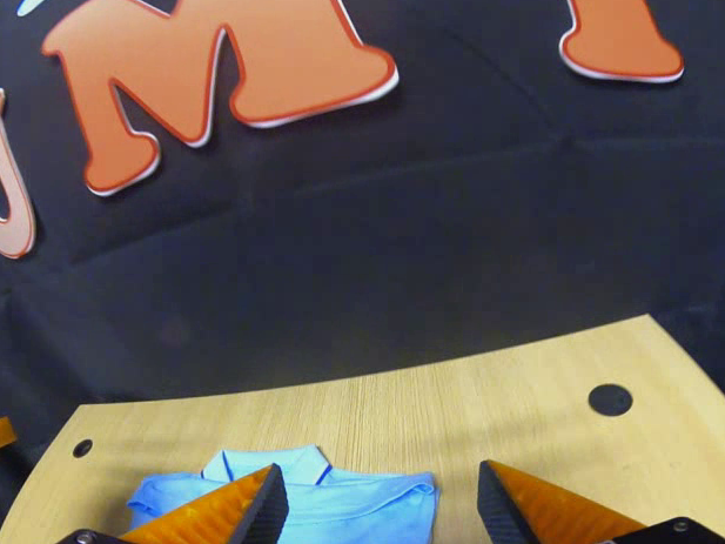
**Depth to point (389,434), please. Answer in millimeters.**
376 mm

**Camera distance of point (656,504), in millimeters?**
180 mm

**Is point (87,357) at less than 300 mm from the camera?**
no

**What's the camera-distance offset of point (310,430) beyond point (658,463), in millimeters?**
195 mm

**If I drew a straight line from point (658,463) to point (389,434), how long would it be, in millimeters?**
286 mm

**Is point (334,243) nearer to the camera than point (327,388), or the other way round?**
point (334,243)

